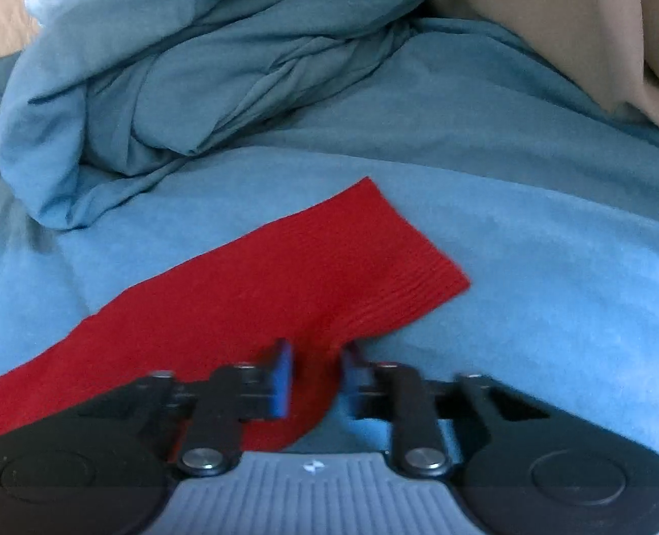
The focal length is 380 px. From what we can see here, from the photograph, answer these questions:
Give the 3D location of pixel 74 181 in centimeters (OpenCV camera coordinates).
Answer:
(-18.8, -6.4, 22.9)

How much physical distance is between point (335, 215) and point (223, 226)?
62mm

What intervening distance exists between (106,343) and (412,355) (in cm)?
13.9

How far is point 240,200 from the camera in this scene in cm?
20.6

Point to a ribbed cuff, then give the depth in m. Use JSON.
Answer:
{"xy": [387, 271], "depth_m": 0.139}

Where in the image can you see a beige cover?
(586, 23)

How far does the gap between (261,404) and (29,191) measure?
0.827 feet

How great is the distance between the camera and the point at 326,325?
130 mm

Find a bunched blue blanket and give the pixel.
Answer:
(205,73)

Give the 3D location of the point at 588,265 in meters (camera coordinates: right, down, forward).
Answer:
(0.108, -0.001, 0.131)

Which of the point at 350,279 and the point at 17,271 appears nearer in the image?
the point at 350,279

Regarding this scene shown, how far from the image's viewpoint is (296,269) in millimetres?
157

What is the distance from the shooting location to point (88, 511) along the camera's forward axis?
0.126ft

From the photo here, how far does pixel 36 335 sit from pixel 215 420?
18.6 cm

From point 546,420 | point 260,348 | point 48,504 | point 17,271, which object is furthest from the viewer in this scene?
point 17,271

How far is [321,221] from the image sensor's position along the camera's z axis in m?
0.18

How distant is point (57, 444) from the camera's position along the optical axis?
0.05m

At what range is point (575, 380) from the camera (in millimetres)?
107

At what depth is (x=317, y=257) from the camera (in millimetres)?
158

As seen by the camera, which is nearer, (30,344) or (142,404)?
(142,404)
